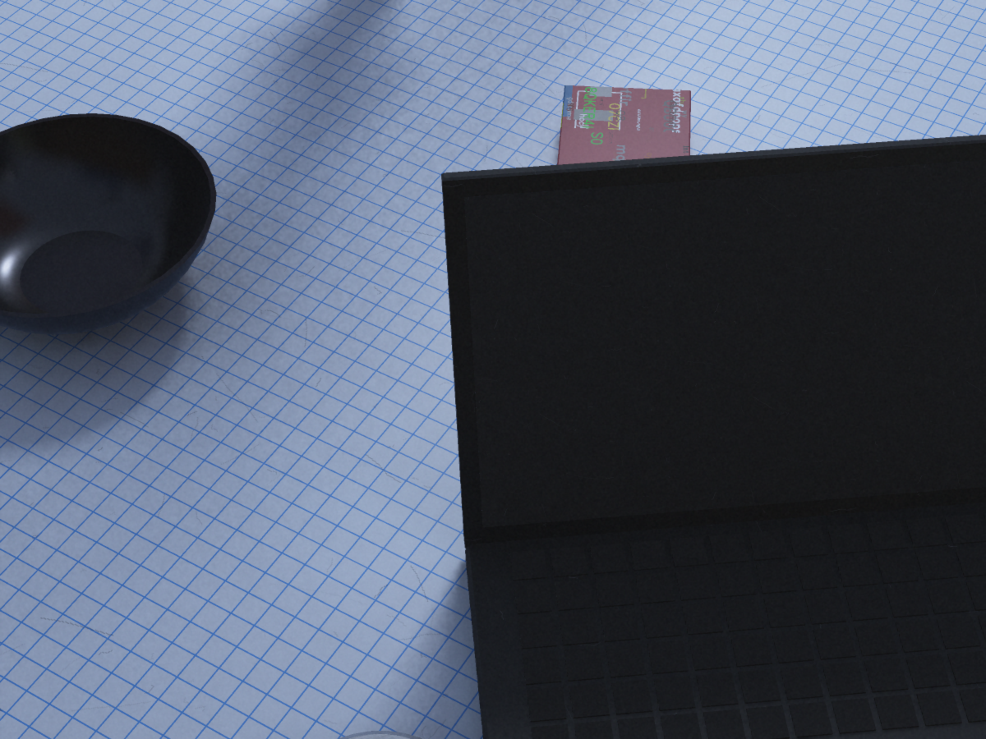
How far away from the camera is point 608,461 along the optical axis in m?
0.819

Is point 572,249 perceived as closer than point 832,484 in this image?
Yes

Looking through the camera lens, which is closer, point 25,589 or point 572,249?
point 572,249

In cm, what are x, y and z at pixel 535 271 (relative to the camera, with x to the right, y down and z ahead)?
(1.9, -4.3, 77.0)

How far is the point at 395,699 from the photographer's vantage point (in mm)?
791

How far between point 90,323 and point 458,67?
31.7 cm

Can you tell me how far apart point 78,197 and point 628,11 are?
0.376 m

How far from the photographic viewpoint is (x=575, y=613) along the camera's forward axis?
0.807 meters

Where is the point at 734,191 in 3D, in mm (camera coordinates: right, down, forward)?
(105, -77, 760)

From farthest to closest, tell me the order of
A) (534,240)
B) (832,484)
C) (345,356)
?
(345,356), (832,484), (534,240)

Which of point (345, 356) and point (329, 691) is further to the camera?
point (345, 356)

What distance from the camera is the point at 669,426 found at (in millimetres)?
812

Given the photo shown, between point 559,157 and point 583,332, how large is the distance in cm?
23.9

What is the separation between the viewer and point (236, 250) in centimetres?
99.1

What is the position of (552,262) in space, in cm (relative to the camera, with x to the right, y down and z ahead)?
(2.6, -4.7, 76.9)

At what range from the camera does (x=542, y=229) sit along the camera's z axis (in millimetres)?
761

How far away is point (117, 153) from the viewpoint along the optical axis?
100.0 cm

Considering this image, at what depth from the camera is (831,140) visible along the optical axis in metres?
1.048

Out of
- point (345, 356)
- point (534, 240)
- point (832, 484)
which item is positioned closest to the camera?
point (534, 240)

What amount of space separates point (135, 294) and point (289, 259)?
115 mm

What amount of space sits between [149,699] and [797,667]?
11.48 inches

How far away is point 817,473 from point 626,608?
0.113 metres

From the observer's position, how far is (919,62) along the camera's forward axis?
109.7cm
